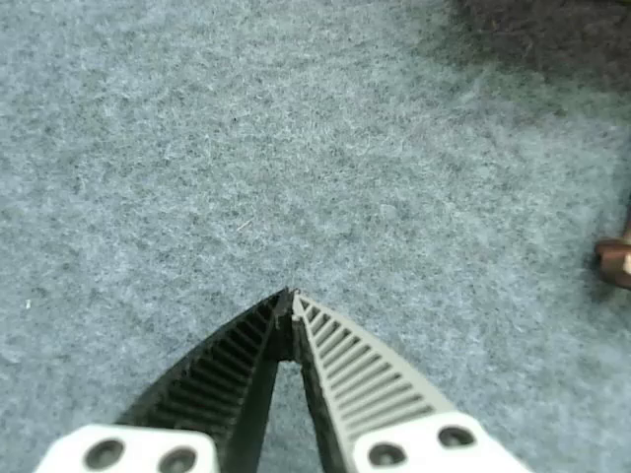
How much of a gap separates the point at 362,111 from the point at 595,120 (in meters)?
0.072

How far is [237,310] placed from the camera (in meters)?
0.139

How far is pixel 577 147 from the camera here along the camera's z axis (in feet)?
0.450

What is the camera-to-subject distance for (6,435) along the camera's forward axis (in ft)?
0.456

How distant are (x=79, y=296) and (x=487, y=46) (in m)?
0.152

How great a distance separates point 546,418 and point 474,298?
4.0 centimetres

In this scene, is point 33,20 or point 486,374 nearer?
point 486,374

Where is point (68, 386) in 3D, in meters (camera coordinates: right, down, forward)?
(-0.077, 0.047, 0.139)

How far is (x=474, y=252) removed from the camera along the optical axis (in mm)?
136

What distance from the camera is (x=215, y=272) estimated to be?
14.0 centimetres

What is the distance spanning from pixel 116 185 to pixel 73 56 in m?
0.048

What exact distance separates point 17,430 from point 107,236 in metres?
0.066

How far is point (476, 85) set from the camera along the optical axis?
141 millimetres

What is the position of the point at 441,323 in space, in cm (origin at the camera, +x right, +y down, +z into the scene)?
(3.8, 2.6, 13.4)

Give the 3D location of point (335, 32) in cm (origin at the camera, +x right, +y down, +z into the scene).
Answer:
(0.7, -6.7, 14.6)

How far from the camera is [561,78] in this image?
0.458 feet

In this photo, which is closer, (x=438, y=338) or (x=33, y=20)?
(x=438, y=338)

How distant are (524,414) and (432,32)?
121mm

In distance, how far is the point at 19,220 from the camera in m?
0.146

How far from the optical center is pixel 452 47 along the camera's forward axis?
14.3cm
